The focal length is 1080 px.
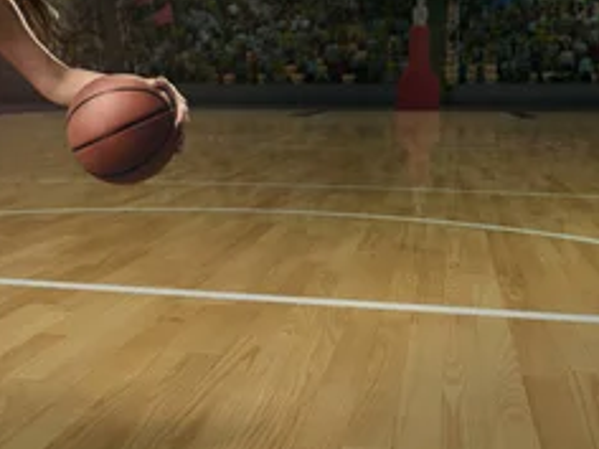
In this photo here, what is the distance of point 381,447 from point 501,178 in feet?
20.8

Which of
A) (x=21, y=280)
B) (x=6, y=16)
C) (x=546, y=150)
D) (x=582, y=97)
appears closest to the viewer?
(x=6, y=16)

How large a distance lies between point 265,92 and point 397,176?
52.8 feet

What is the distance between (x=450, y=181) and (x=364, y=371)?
18.0 ft

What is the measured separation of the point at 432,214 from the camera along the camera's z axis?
6.51m

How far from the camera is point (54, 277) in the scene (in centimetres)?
433

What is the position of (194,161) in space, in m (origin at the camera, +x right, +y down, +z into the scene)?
(-1.01, -0.61, 10.34)

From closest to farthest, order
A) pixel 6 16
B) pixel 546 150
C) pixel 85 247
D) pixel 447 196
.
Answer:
pixel 6 16 < pixel 85 247 < pixel 447 196 < pixel 546 150

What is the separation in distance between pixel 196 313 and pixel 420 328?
76 cm

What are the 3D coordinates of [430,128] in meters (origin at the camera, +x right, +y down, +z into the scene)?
(1.82, -1.37, 15.71)

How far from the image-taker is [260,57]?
25356mm

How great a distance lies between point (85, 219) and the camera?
6.03m

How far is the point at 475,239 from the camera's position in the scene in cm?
554

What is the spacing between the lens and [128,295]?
13.2 feet

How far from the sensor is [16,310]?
374 cm

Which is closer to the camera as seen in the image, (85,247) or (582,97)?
(85,247)

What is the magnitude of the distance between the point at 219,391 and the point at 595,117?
56.6 feet

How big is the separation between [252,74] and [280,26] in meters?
1.55

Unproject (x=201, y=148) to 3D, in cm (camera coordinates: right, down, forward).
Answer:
(-109, -85, 1207)

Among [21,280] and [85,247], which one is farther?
[85,247]

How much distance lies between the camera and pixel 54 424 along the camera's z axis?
2.56 metres

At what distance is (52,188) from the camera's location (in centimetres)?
760
